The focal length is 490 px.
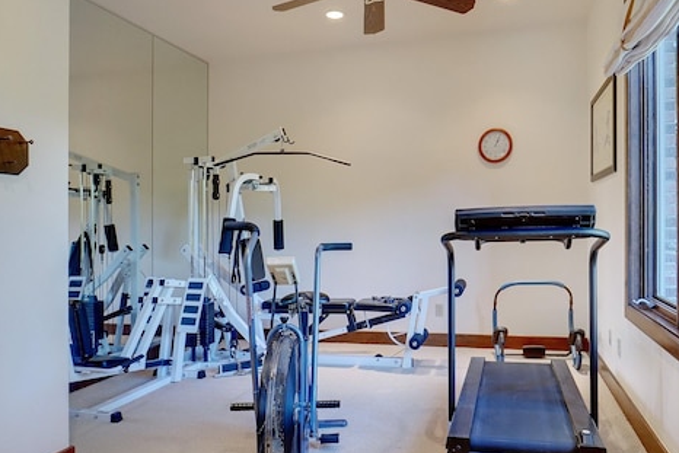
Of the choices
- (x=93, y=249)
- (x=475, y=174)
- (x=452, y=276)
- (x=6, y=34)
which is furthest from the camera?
(x=475, y=174)

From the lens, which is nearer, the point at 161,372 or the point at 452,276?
the point at 452,276

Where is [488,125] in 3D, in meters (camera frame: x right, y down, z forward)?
(1.41, -0.95, 4.50)

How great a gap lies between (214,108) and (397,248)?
248 centimetres

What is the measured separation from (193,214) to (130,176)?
0.54 metres

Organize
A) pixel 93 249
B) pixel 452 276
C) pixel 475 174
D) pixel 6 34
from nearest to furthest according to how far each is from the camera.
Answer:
pixel 6 34 < pixel 452 276 < pixel 93 249 < pixel 475 174

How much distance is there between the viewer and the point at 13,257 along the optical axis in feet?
7.29

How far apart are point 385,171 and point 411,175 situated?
0.27m

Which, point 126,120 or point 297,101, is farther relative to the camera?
point 297,101

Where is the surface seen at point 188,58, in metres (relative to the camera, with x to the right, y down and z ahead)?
(-1.51, -1.70, 5.15)

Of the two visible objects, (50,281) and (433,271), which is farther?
(433,271)

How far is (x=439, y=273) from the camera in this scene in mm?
4699

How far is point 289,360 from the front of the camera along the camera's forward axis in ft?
7.13

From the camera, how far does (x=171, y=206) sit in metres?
4.84

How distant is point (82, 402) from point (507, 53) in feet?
14.3

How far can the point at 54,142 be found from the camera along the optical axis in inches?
94.1

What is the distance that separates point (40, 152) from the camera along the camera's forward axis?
2.32 m

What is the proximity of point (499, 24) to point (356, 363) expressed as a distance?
3229 millimetres

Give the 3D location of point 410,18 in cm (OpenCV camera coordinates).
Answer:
(61, -179, 416)

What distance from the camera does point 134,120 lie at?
437 centimetres

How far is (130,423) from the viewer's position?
3.11m

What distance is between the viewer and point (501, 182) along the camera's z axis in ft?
14.7

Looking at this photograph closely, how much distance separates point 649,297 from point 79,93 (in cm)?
407
